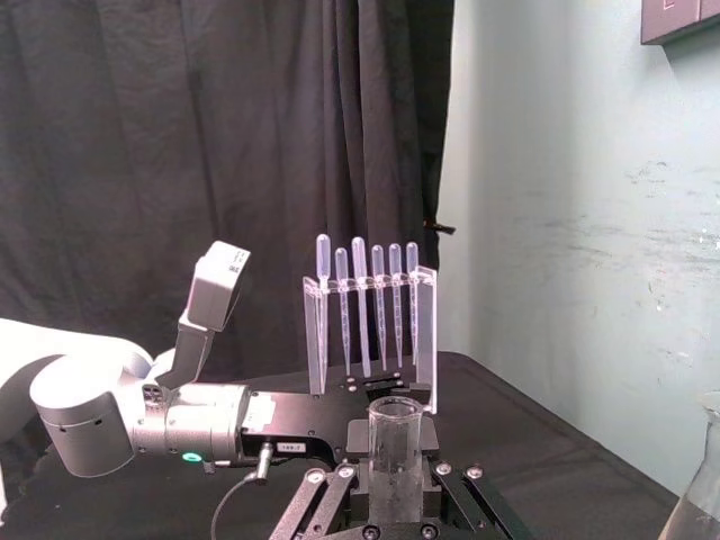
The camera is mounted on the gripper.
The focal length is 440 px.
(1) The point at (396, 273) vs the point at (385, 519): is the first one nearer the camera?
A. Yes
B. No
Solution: B
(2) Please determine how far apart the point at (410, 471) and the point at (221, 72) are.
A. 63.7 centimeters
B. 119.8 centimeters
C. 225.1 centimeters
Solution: B
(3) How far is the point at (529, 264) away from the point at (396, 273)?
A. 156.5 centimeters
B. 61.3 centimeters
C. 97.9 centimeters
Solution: B
